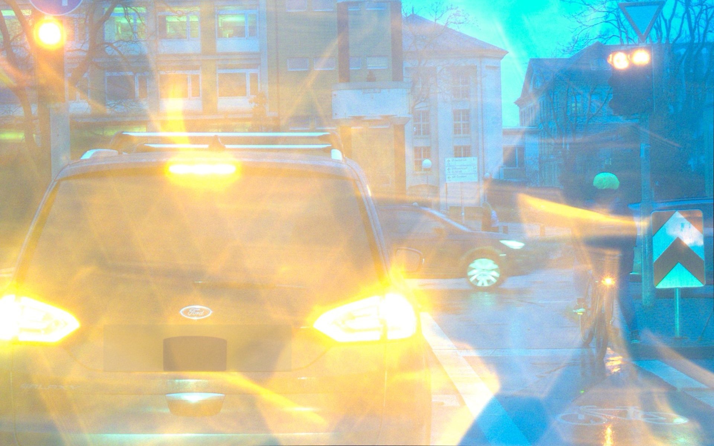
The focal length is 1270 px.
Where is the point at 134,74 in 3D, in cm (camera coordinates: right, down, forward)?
(-221, -143, 1280)

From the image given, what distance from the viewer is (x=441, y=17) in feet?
51.8

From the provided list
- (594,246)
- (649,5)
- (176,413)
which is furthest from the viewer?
(649,5)

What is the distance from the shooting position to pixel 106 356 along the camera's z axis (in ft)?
15.4

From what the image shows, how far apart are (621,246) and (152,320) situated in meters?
8.52

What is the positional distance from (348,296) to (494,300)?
796 centimetres

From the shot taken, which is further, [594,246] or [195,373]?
[594,246]

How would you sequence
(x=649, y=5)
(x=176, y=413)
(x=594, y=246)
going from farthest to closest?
(x=649, y=5)
(x=594, y=246)
(x=176, y=413)

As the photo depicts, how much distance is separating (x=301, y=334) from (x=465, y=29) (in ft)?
37.9

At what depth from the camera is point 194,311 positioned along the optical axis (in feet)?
15.6

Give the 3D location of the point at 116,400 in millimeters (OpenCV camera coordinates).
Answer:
(-867, 659, 4649)

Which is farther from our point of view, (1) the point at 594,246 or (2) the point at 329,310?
(1) the point at 594,246

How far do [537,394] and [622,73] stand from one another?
10.7ft

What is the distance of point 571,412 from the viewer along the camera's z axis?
1242 cm

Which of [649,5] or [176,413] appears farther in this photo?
[649,5]

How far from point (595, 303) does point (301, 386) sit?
8.20m

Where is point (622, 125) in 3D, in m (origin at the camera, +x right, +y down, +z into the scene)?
(2.63, -0.91, 12.51)

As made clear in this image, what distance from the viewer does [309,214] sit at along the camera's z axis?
4.80m

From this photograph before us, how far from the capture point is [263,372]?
15.5ft

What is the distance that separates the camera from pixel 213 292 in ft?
15.7

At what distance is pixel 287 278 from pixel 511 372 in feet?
26.6

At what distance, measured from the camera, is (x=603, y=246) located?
1248 centimetres

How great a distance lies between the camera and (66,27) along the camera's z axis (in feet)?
41.3
